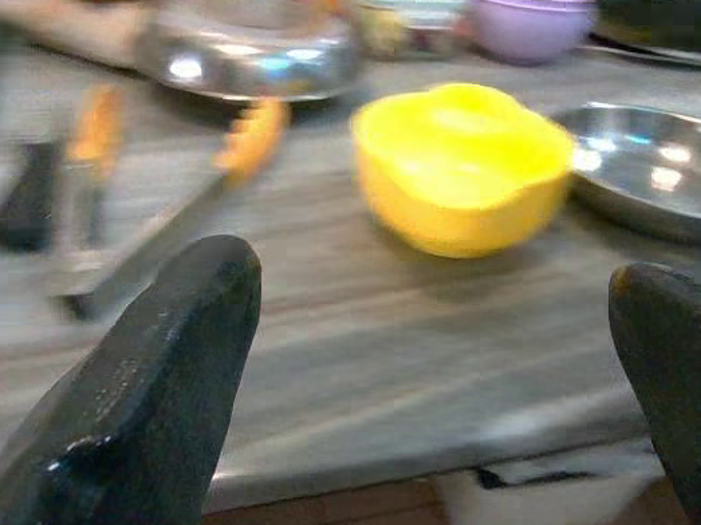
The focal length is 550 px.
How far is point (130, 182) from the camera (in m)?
0.294
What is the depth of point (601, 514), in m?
0.864
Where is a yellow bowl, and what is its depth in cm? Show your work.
Pixel: (464, 172)
Edge pixels: (361, 185), (571, 155)
Size in pixels = √((571 − 361)² + (185 − 155)²) = 212 px
True size ≈ 10.3 cm
Depth = focal length × true size ÷ size in pixels = 550 × 10.3 ÷ 212 = 26.7 cm
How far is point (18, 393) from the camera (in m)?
0.188
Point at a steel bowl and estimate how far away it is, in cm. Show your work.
Pixel: (228, 44)
Edge pixels: (136, 44), (358, 44)
Size in pixels = 358 − 136 = 222 px
True size ≈ 15.2 cm
Depth = focal length × true size ÷ size in pixels = 550 × 15.2 ÷ 222 = 37.7 cm
